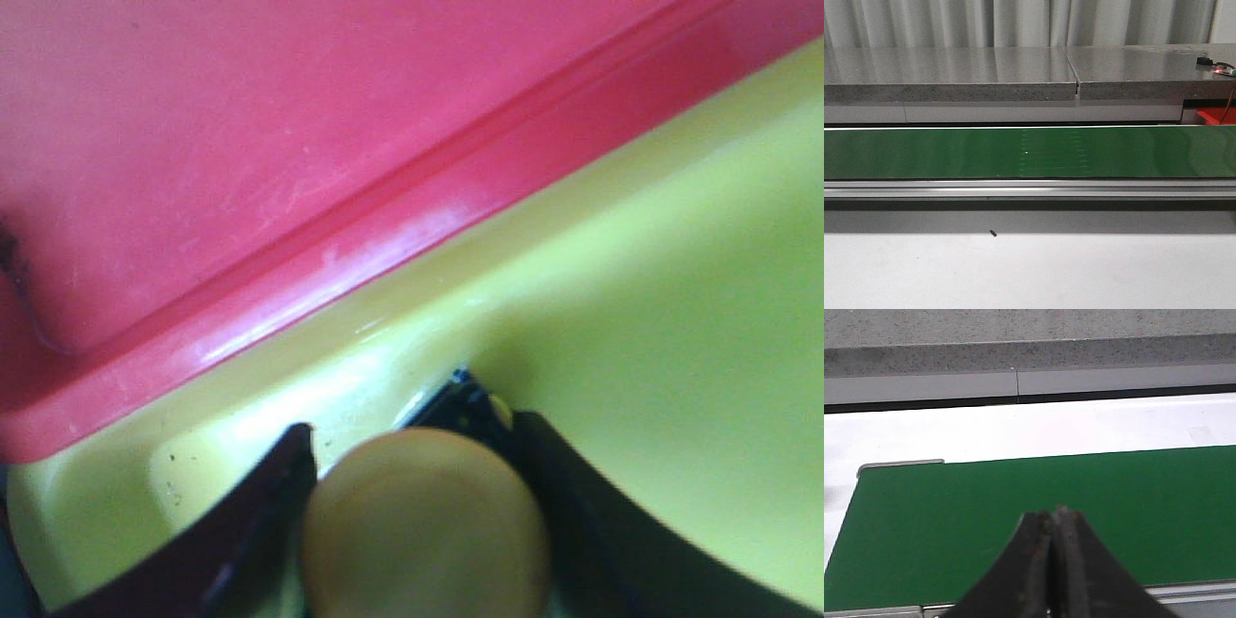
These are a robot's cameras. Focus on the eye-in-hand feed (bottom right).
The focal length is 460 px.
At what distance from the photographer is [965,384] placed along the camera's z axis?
620 mm

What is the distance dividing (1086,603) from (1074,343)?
0.532 meters

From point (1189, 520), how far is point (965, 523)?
183 millimetres

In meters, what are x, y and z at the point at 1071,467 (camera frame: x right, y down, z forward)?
(0.039, 0.004, 0.432)

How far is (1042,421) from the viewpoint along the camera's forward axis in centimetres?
60.5

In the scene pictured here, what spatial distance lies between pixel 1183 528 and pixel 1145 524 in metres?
0.030

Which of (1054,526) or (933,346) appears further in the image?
(933,346)

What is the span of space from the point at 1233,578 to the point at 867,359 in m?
0.477

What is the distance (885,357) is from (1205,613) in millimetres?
457

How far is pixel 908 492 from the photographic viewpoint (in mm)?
417

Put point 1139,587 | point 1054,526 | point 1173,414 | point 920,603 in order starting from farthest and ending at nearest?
point 1173,414, point 920,603, point 1054,526, point 1139,587

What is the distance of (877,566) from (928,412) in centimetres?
30.4

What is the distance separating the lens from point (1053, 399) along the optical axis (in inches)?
25.29

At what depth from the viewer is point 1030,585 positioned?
0.082m

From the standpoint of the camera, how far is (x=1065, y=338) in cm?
57.4

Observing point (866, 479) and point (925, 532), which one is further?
point (866, 479)

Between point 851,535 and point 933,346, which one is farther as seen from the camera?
point 933,346

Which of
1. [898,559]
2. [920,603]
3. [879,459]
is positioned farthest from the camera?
[879,459]

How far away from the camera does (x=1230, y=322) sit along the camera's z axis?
0.597 meters

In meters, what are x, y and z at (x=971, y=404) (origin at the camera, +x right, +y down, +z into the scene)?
(-0.081, -0.082, 0.642)

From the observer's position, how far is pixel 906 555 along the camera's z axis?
365 mm

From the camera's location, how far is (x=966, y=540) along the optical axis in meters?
0.374

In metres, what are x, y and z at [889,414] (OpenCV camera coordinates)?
(-0.187, -0.067, 0.626)
